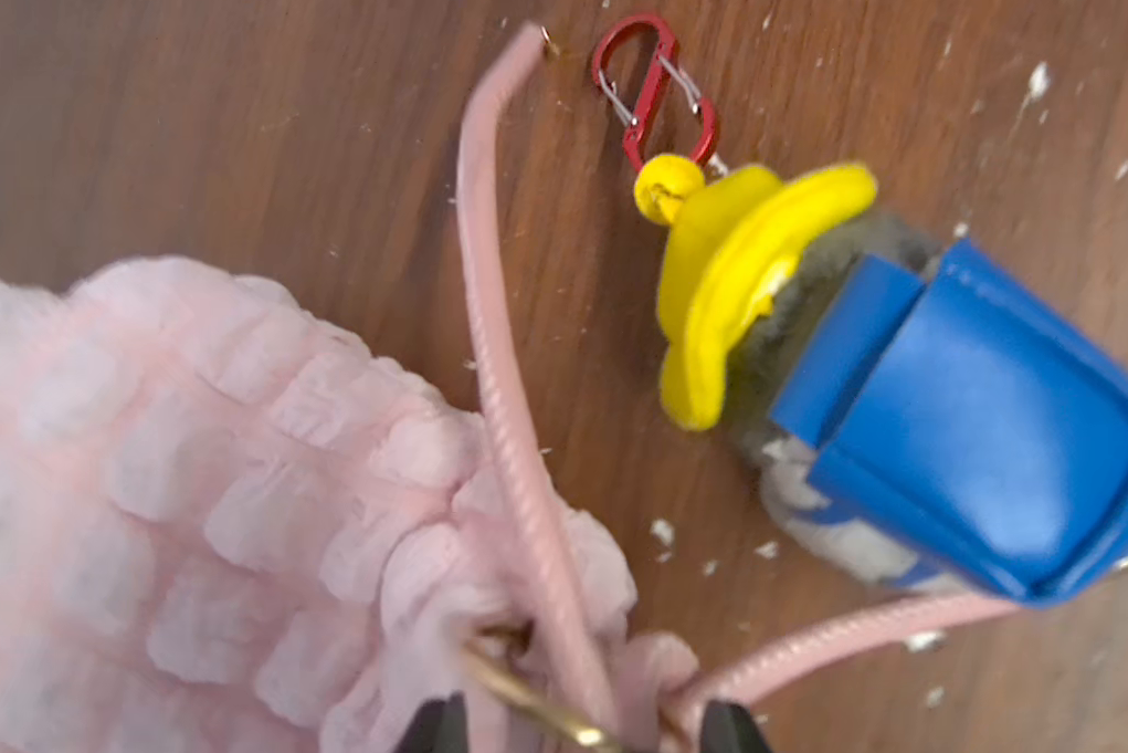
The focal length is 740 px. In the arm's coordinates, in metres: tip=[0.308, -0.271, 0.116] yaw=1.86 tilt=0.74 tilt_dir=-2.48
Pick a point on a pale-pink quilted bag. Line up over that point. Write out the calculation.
Pale-pink quilted bag: at (117, 527)
Where the gripper would land: (597, 675)
Error right in the image ≈ -0.089 m
Error up in the image ≈ 0.015 m
Image right, in the arm's axes = (cos(yaw), sin(yaw)) = (cos(1.86), sin(1.86)) = (-0.285, 0.958)
Image up, in the arm's axes = (-sin(yaw), cos(yaw)) = (-0.958, -0.285)
Move = error right · image right + error up · image up = -0.089 · (-0.285, 0.958) + 0.015 · (-0.958, -0.285) = (0.011, -0.090) m
Goal = tip + move = (0.308, -0.271) + (0.011, -0.090) = (0.319, -0.361) m
Distance to move = √(0.011² + (-0.090)²) = 0.091 m
Lined up before moving (within 0.02 m)? 0.091 ≥ 0.02, so no
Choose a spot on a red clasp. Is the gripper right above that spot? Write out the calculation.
Red clasp: at (653, 90)
Where the gripper would land: (597, 675)
Error right in the image ≈ -0.004 m
Error up in the image ≈ 0.107 m
Image right, in the arm's axes = (cos(yaw), sin(yaw)) = (cos(1.86), sin(1.86)) = (-0.285, 0.958)
Image up, in the arm's axes = (-sin(yaw), cos(yaw)) = (-0.958, -0.285)
Move = error right · image right + error up · image up = -0.004 · (-0.285, 0.958) + 0.107 · (-0.958, -0.285) = (-0.101, -0.034) m
Goal = tip + move = (0.308, -0.271) + (-0.101, -0.034) = (0.207, -0.305) m
Distance to move = √((-0.101)² + (-0.034)²) = 0.107 m
Lined up (within 0.02 m)? 0.107 ≥ 0.02, so no
